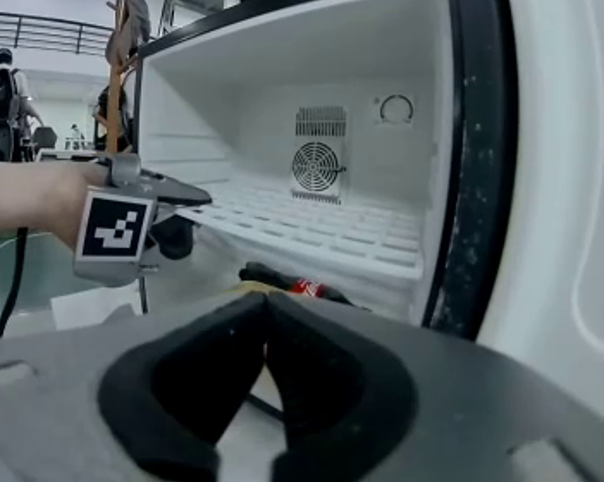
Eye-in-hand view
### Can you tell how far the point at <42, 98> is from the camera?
3.31m

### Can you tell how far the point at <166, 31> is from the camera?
0.86m

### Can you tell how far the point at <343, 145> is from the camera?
0.38m

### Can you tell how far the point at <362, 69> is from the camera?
0.29m

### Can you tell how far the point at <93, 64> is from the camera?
3.59m

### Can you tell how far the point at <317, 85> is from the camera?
0.36m

